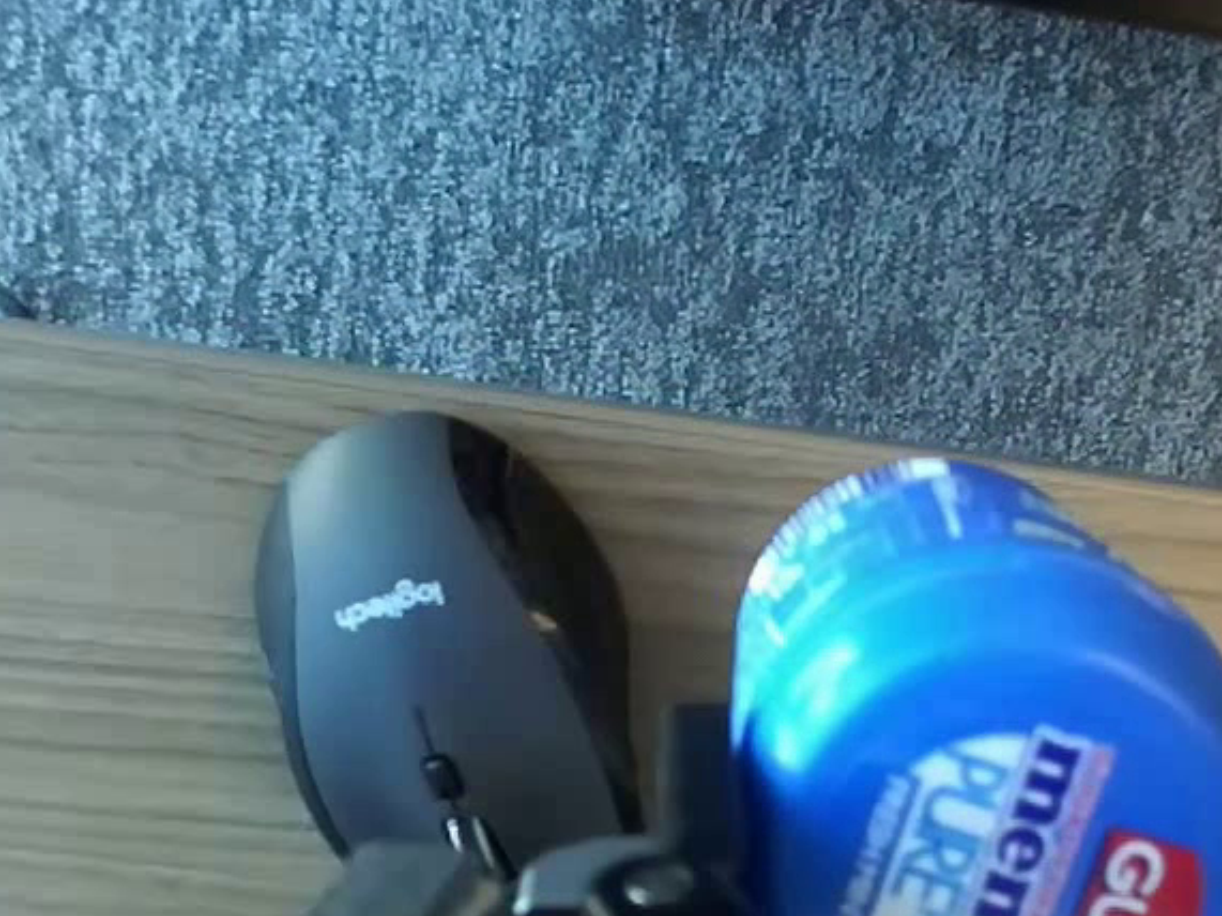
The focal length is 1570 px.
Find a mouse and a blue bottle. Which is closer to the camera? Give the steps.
Mouse: at (437, 602), depth: about 28.3 cm
Blue bottle: at (998, 745), depth: about 14.4 cm
Depths: 14.4 < 28.3
Closer to the camera: blue bottle
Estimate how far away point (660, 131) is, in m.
1.01
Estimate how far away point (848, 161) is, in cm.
101.7
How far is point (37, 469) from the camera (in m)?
0.31
